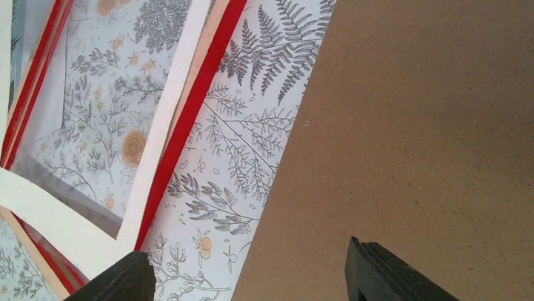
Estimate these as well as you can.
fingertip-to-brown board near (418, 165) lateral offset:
0.101 m to the right
